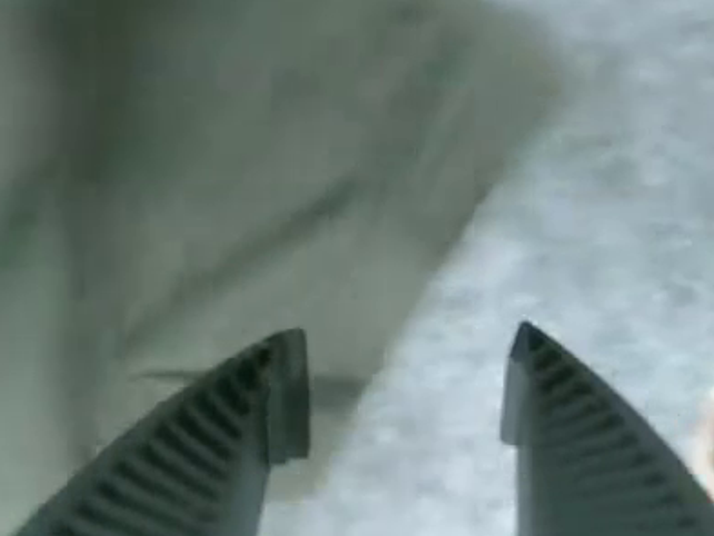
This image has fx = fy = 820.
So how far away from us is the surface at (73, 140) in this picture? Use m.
0.151
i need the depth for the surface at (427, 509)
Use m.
0.189
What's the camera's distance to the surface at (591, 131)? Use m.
0.152
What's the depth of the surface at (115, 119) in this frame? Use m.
0.155
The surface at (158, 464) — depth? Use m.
0.102
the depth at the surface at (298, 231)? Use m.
0.163
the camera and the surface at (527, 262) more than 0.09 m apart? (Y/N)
Y
